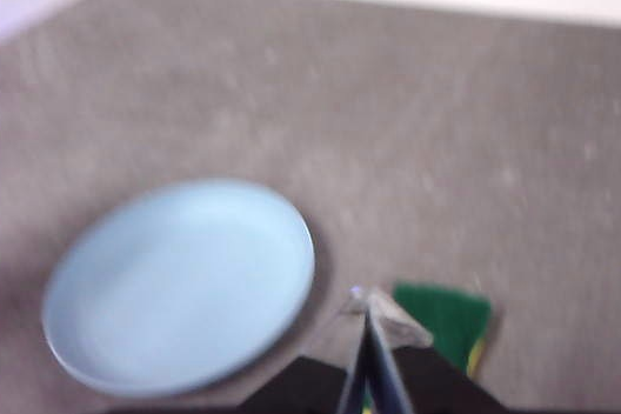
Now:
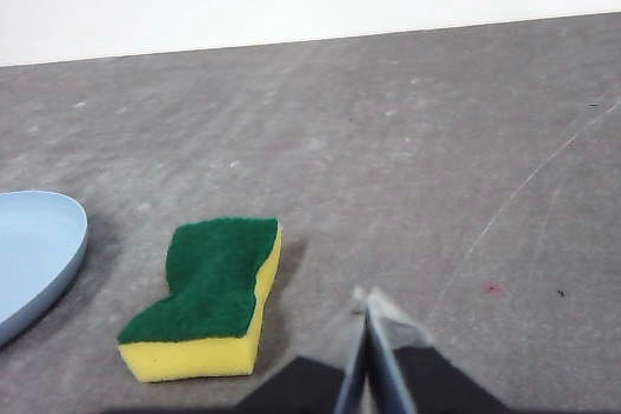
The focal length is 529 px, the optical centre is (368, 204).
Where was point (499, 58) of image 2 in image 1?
out of view
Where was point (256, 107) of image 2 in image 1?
[446, 104]
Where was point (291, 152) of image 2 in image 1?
[484, 179]
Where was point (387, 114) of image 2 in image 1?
[586, 150]
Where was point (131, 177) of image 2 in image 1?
[331, 172]
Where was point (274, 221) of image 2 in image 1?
[490, 298]
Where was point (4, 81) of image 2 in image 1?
[192, 1]
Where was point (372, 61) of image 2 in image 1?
[568, 62]
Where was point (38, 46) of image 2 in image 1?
out of view
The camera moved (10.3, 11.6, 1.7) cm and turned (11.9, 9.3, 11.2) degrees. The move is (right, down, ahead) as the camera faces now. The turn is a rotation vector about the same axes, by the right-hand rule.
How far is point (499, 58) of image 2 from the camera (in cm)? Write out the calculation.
In image 1: out of view, so can't triangulate
Depth by eye: about 61.4 cm
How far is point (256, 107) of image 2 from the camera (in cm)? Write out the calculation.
In image 1: (446, 104)
Lens distortion: small
Corrected for the turn = (446, 104) rotated by (-11.9, -9.3, -11.2) degrees = (349, 210)
Parallax in y = 210 - 107 = 103 px
Pixels from centre = 210 - 204 = 6 px
Depth = (focal length * move down - pixels from centre * move ahead) / parallax = (529 * 11.6 - 6 * 1.7) / 103 = (6136.4 - 10.2) / 103 = 6126.2 / 103 = 59.5 cm
